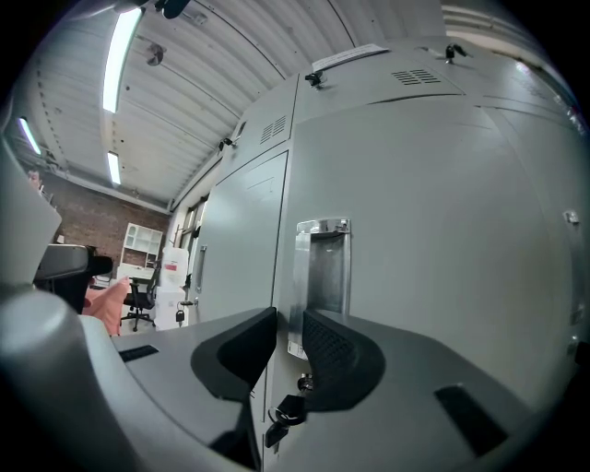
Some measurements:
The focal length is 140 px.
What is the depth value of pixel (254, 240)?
~17.7 cm
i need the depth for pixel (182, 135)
~130.7 cm
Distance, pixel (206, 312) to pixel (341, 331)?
~25.4 cm
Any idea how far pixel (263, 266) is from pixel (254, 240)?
~4.0 cm
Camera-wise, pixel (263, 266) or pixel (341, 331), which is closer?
pixel (341, 331)
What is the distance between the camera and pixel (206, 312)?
~21.4 cm
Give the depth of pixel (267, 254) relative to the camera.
~15.8 cm
